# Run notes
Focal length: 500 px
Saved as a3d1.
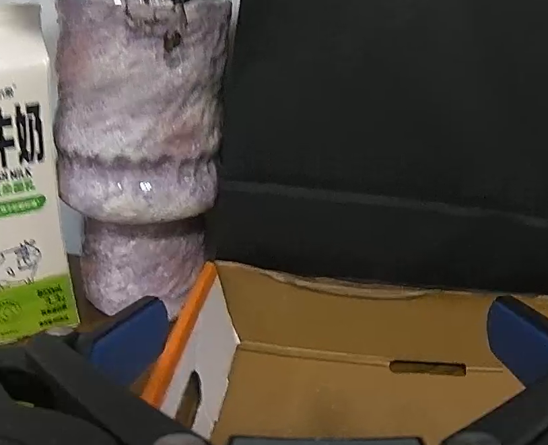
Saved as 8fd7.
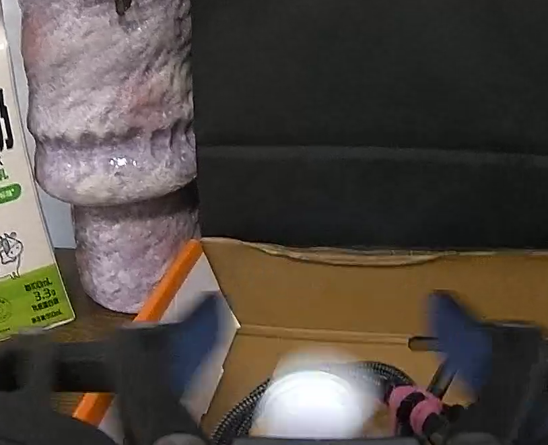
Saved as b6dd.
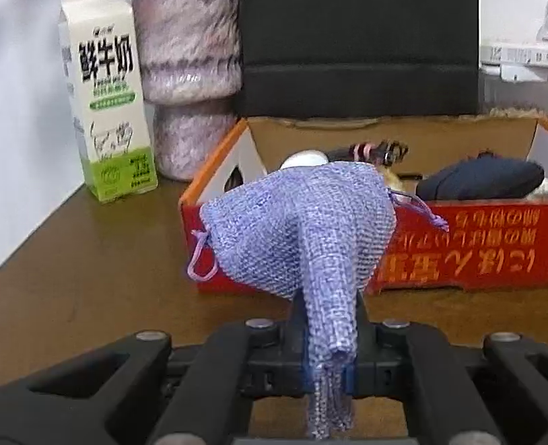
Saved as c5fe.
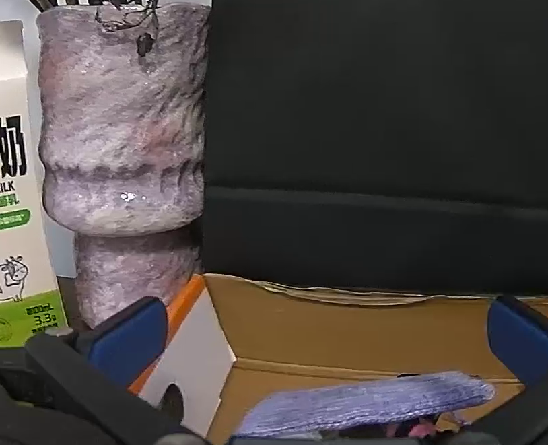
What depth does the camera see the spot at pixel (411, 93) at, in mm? I'd estimate 277 millimetres.
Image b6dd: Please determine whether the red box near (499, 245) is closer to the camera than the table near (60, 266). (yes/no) Yes.
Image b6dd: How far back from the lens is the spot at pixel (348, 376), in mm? Around 98 millimetres.
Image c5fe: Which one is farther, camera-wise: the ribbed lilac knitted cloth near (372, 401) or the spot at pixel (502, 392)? The spot at pixel (502, 392) is further.
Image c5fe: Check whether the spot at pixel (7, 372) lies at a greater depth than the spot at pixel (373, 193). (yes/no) No.
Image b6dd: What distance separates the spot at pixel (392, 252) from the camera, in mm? Roughly 324 millimetres.
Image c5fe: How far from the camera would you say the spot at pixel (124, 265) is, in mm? Looks like 342 millimetres.
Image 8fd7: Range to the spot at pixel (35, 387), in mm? It's about 81 millimetres away.
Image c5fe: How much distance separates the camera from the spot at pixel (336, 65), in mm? The camera is 279 millimetres from the spot at pixel (336, 65).
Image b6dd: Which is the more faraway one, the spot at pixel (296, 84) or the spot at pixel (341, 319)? It would be the spot at pixel (296, 84).
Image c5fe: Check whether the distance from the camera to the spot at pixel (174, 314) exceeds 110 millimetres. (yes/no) Yes.
